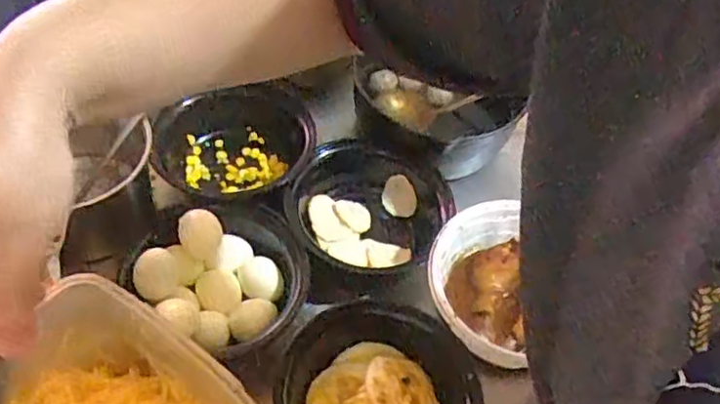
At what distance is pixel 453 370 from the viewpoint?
0.598 meters

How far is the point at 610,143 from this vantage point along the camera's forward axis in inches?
10.12

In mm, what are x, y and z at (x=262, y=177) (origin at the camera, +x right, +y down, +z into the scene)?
(-107, -27, 722)

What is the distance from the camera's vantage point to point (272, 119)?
75.5cm

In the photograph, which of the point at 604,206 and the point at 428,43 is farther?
the point at 428,43

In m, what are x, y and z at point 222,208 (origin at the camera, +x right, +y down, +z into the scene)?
(-0.134, 0.006, 0.637)

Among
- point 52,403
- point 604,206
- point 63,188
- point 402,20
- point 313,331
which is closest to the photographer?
point 604,206

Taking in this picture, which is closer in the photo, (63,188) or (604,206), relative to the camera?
(604,206)

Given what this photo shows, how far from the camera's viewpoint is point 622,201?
25.9cm

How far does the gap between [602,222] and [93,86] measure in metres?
0.231

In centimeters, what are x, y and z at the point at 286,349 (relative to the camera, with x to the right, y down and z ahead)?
(-6.4, 12.9, 57.2)

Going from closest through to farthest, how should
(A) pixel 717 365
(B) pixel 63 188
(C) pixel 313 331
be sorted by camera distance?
(A) pixel 717 365 → (B) pixel 63 188 → (C) pixel 313 331

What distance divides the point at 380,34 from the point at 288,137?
14.82 inches

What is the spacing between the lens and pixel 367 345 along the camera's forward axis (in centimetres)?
59.3

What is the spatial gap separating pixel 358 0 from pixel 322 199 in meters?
0.352

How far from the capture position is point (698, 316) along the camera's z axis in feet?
0.761

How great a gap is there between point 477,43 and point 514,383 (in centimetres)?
32.6

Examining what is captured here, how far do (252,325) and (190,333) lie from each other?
62 millimetres

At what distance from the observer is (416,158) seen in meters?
0.704

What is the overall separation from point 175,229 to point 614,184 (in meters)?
0.457

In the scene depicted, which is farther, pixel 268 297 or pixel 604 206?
pixel 268 297

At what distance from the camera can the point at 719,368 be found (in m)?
0.238

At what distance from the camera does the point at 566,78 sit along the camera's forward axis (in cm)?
26.1
